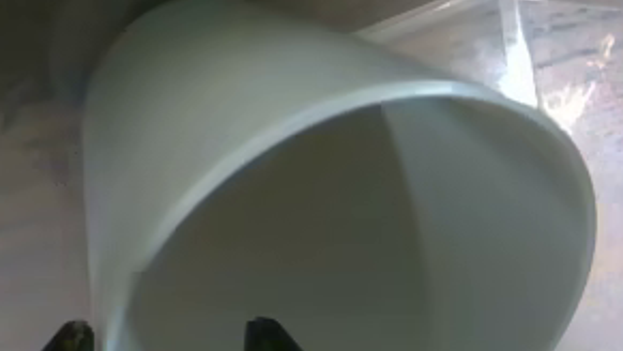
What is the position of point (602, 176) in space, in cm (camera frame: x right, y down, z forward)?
(9.2, -0.1, 24.6)

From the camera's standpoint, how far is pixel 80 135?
0.175 meters

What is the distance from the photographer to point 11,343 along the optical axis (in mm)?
195

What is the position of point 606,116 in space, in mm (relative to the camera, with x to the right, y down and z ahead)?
(90, -19, 236)

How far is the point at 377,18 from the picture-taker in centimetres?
19.3

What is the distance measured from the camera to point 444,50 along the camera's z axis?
7.97 inches

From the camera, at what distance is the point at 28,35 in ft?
0.526

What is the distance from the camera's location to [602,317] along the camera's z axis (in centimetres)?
27.5

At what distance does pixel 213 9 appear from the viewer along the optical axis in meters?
0.161

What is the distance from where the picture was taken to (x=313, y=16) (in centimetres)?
18.6

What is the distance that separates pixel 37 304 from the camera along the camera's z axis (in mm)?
192

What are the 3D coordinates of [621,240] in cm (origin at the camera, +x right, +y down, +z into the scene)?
(10.3, 2.1, 26.2)
